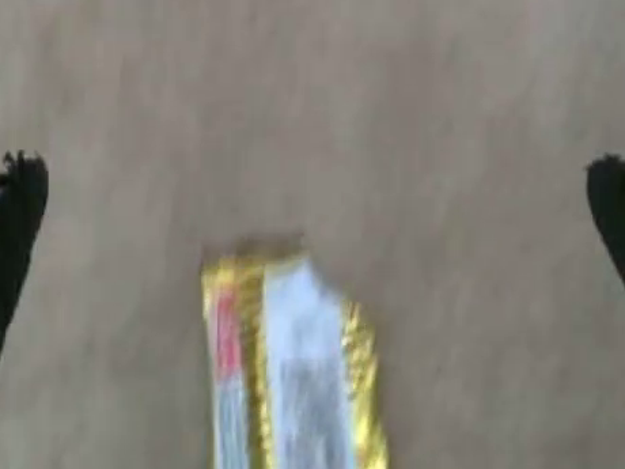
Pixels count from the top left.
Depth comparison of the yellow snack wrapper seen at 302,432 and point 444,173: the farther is point 444,173.
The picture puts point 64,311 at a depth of 30.8 cm.
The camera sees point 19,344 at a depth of 30.6 cm.
